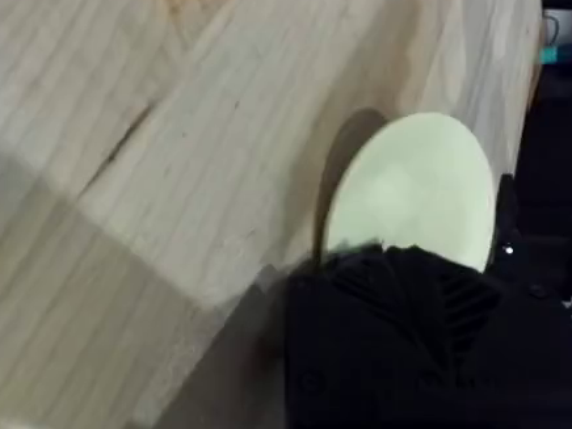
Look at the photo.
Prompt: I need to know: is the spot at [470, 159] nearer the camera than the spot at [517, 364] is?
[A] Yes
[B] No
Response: [B]

